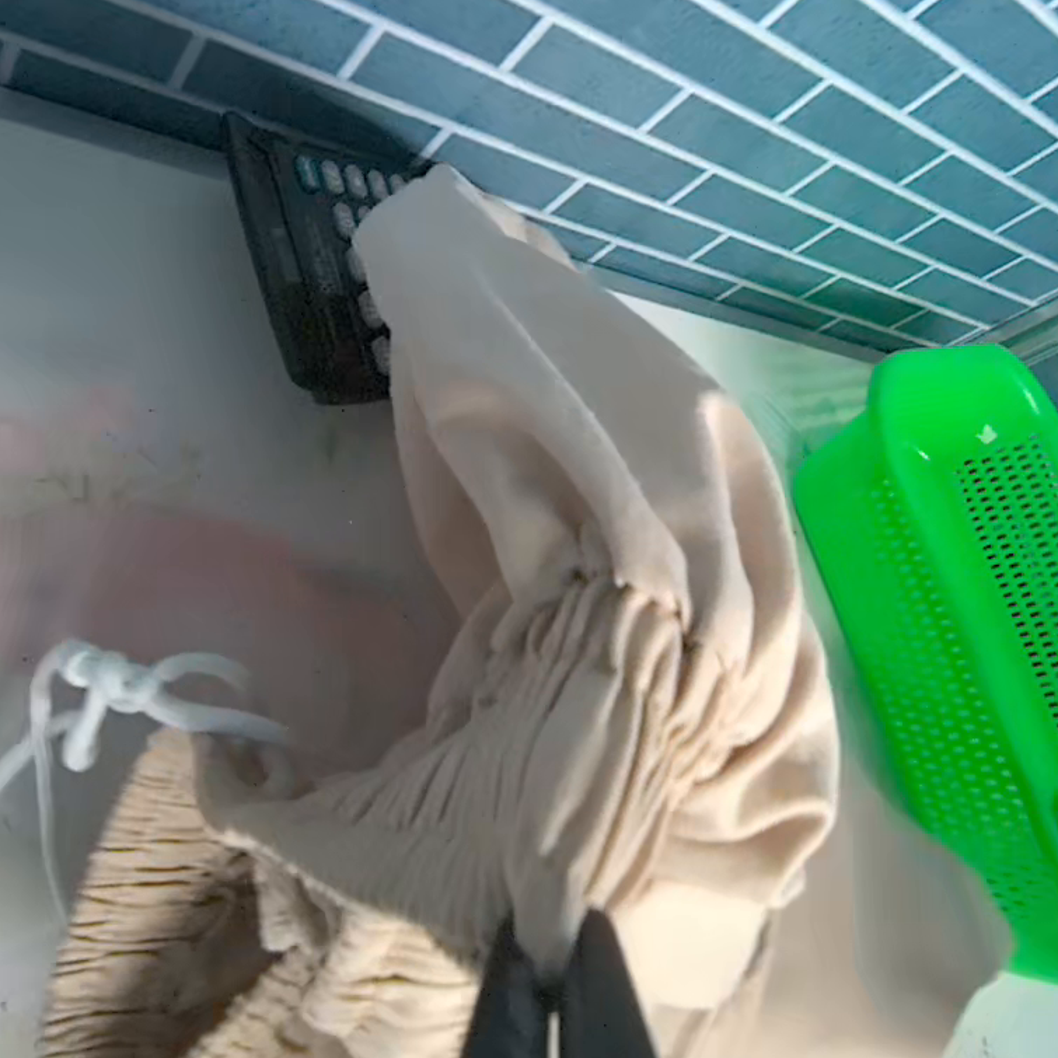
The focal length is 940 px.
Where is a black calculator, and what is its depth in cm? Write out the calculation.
Pixel: (314, 275)
Edges: (293, 380), (318, 146)
Apparent size = sqrt((318 - 293)^2 + (380 - 146)^2) = 235 px
True size ≈ 10.9 cm
Depth = focal length * true size / apparent size = 940 * 10.9 / 235 = 43.6 cm
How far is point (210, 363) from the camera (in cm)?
39.6
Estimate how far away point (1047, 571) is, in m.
0.702
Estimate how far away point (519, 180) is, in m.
0.519
